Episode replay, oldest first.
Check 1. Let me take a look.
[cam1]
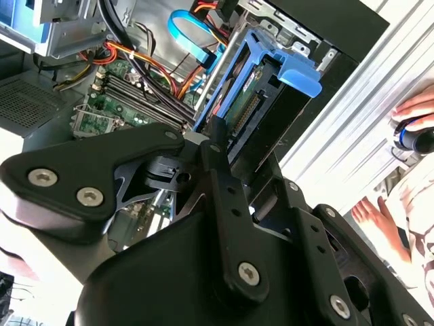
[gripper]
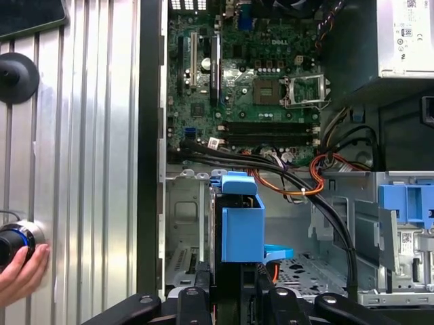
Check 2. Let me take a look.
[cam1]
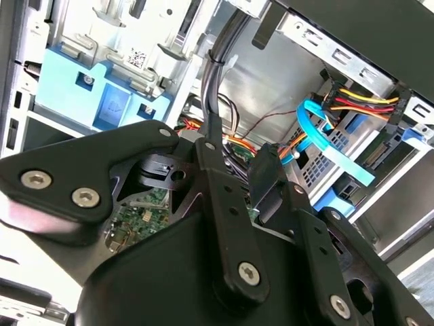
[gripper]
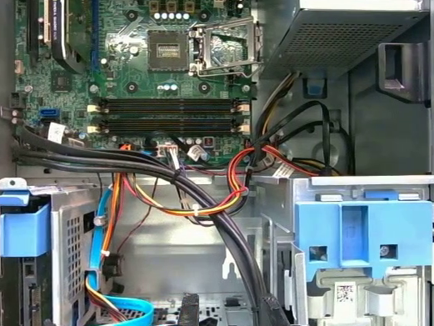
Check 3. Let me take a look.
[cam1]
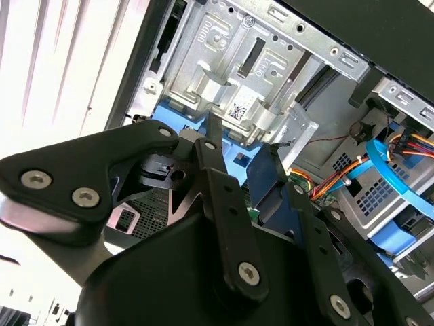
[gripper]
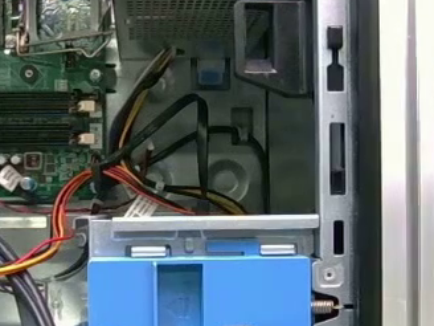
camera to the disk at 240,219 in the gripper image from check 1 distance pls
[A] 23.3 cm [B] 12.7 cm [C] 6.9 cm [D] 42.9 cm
B
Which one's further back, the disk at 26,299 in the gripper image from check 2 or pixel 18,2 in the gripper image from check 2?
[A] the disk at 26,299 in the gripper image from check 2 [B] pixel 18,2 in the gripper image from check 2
B
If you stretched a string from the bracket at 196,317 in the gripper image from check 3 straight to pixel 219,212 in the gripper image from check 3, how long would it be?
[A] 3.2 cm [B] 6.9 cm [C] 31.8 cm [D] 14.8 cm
D
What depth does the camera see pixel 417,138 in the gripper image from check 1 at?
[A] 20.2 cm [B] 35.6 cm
B
